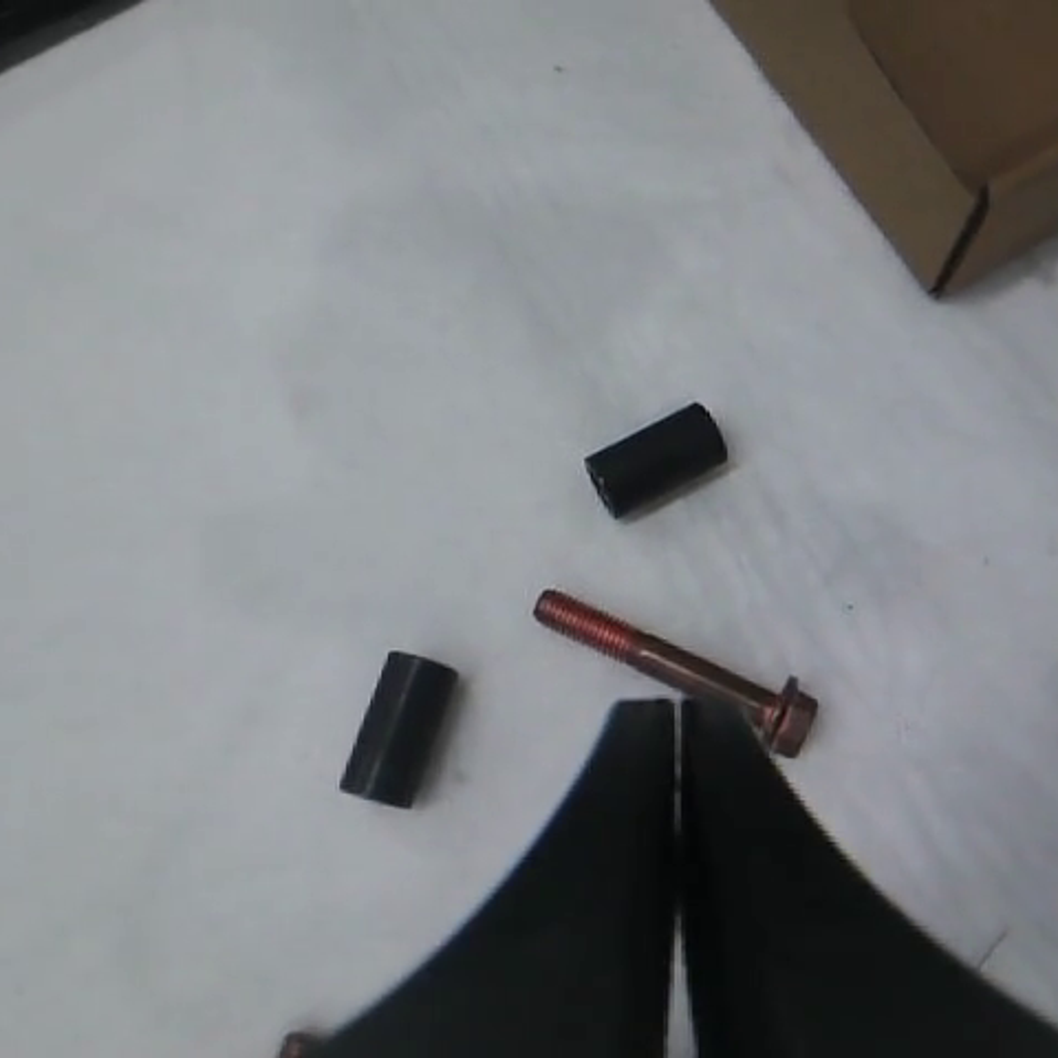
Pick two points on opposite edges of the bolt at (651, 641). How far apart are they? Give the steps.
True size ~ 7.0 cm
Edges: (558, 591), (810, 728)
Apparent size = sqrt((810 - 558)**2 + (728 - 591)**2) = 287 px
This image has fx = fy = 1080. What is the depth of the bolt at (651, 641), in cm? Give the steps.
Depth = focal length * true size / apparent size = 1080 * 7.0 / 287 = 26.3 cm
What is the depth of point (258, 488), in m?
0.282
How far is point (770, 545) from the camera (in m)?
0.281
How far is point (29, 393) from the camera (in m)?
0.288
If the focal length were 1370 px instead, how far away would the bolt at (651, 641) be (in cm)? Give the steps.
Depth = focal length * true size / apparent size = 1370 * 7.0 / 287 = 33.4 cm
